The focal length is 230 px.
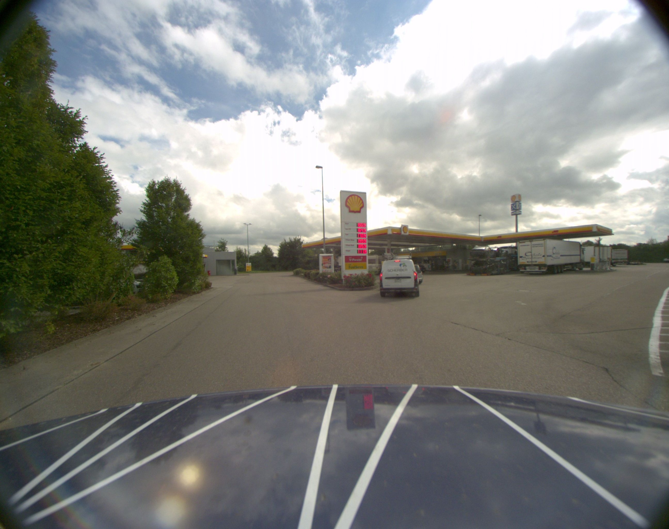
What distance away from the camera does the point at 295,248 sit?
221ft

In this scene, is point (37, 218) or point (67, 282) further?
point (67, 282)

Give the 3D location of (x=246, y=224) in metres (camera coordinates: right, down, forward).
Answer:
(-22.29, -10.62, 58.43)

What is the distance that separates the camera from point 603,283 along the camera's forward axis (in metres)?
15.5

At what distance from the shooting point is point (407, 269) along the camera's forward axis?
10689 millimetres

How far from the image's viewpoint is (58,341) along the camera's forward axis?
4914 millimetres

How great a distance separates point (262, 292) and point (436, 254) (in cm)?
3876

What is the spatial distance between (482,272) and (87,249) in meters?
33.7

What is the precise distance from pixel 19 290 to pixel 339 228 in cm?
1506

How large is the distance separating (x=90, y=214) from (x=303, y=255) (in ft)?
207

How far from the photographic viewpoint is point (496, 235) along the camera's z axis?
121 ft

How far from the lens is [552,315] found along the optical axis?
7.30 metres

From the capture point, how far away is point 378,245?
45.0m

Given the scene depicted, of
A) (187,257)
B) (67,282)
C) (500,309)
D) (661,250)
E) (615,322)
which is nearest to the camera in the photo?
(67,282)

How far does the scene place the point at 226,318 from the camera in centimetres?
772

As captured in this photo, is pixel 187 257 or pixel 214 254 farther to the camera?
pixel 214 254

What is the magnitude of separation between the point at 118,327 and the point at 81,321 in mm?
874

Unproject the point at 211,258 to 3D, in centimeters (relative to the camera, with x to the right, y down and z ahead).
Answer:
(-2277, -150, 4307)

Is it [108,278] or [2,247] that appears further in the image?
[108,278]

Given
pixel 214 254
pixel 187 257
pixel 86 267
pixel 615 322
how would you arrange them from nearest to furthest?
1. pixel 86 267
2. pixel 615 322
3. pixel 187 257
4. pixel 214 254

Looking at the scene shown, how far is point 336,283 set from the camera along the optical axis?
53.4ft

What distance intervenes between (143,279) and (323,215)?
1808cm

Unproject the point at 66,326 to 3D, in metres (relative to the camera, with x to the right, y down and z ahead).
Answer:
(-6.58, 1.45, 5.74)
